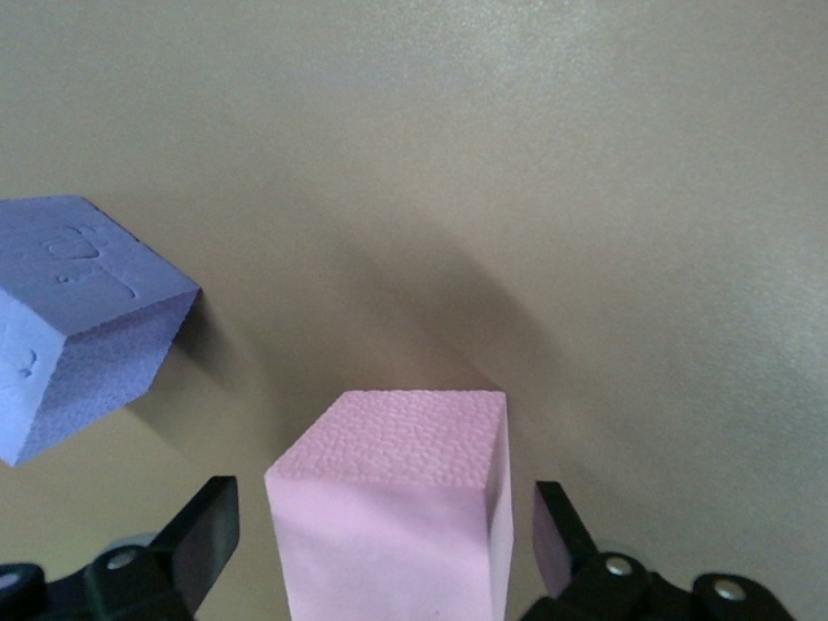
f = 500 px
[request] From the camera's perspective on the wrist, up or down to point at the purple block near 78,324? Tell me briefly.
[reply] Looks like up.
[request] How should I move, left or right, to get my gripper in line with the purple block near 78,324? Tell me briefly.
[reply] Easy: left.
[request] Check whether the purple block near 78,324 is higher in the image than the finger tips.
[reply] Yes.
